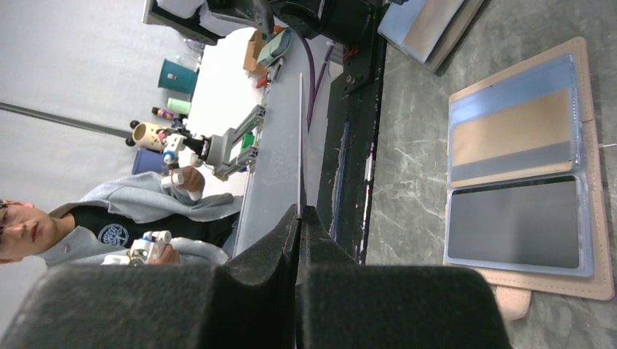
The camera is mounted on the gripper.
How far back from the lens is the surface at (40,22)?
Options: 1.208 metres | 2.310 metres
2.310 metres
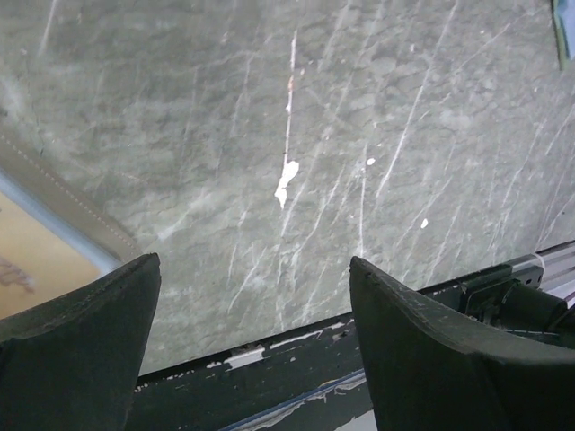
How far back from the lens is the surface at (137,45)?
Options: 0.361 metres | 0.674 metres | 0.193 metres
0.193 metres
